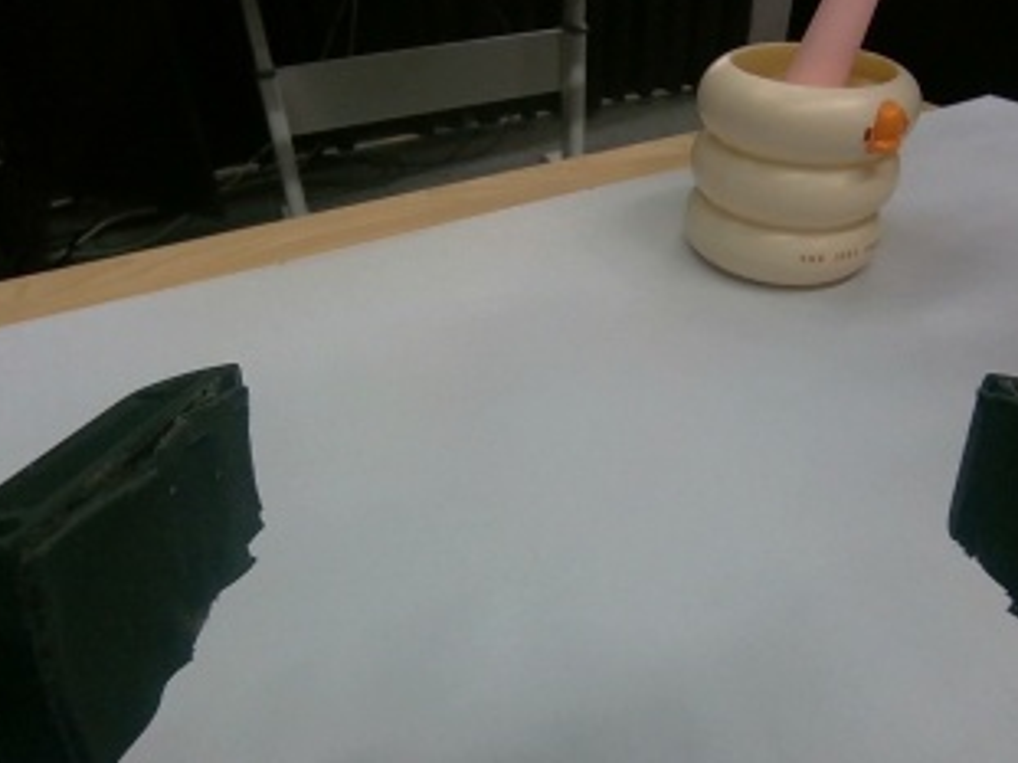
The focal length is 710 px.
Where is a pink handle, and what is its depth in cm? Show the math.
Position in the image: (833, 37)
Endpoints: (814, 21), (863, 40)
Apparent span = √((863 − 814)² + (40 − 21)²) = 53 px
Real span ≈ 2.4 cm
Distance from the camera = focal length × real span ÷ apparent span = 710 × 2.4 ÷ 53 = 32.2 cm
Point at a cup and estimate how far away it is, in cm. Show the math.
Position in the image: (793, 152)
Endpoints: (694, 153), (896, 177)
Apparent span = √((896 − 694)² + (177 − 153)²) = 203 px
Real span ≈ 9.5 cm
Distance from the camera = focal length × real span ÷ apparent span = 710 × 9.5 ÷ 203 = 33.2 cm
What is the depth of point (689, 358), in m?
0.320
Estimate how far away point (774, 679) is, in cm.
20.1
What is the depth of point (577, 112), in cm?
185.4
